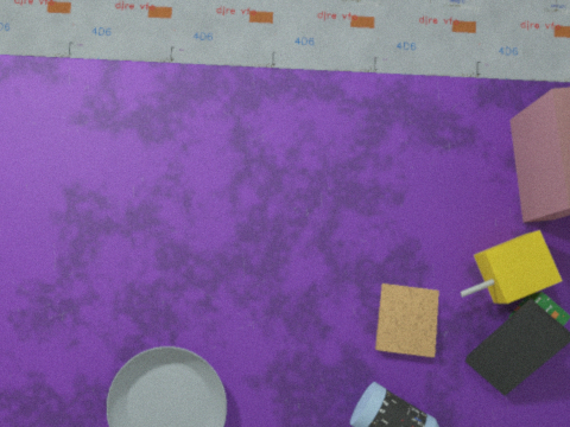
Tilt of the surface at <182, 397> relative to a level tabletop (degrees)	0
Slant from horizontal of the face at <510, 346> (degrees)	33
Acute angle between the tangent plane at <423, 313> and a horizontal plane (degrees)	9
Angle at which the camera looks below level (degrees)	83
